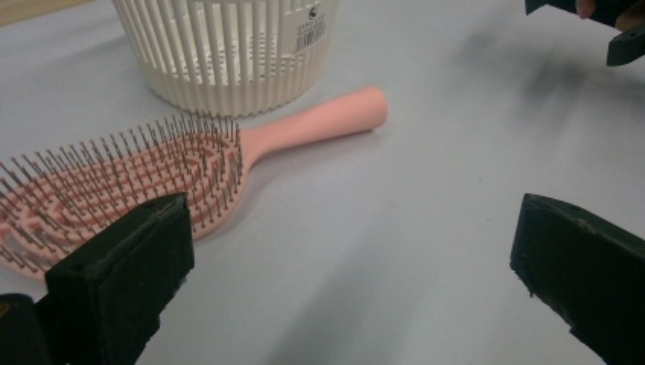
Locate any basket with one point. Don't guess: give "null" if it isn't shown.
(228, 52)
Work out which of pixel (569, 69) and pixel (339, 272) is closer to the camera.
Pixel (339, 272)
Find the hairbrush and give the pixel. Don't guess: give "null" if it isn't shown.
(152, 183)
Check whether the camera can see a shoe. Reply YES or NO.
NO
